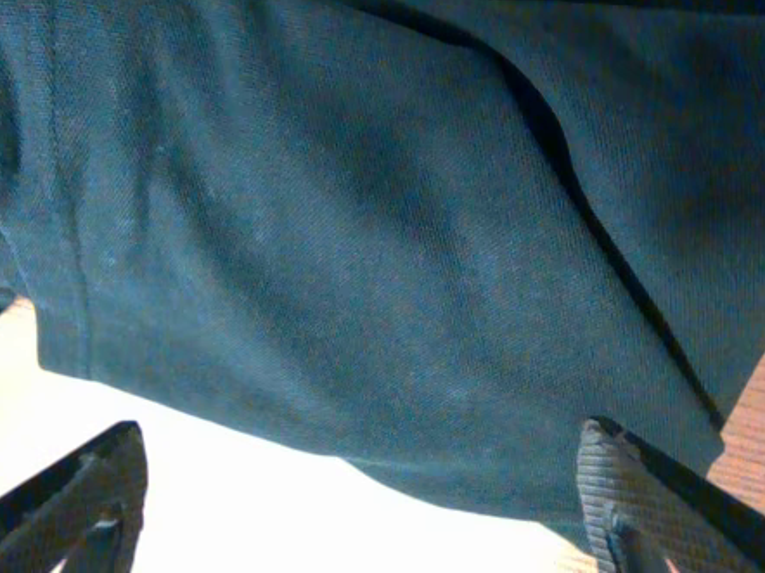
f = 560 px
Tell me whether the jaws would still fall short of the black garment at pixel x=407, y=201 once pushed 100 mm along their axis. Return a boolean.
False
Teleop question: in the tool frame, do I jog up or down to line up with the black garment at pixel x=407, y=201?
Up
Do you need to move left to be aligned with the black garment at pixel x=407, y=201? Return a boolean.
False
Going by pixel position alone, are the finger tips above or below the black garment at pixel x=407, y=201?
Below
